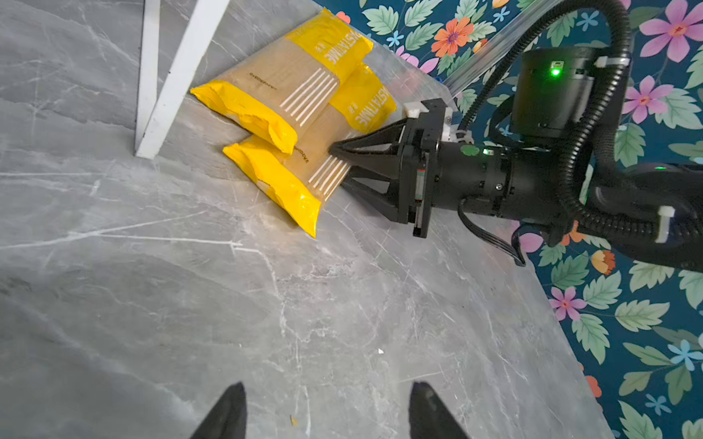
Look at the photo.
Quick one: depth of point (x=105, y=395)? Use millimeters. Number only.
155
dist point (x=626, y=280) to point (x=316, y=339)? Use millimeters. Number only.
596
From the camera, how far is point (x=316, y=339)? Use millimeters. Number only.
249
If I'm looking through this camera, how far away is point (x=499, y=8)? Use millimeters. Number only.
678
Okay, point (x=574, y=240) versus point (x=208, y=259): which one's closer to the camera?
point (x=208, y=259)
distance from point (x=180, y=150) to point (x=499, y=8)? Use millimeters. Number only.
700
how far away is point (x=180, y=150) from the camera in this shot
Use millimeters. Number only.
238
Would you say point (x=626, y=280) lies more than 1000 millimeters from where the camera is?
no
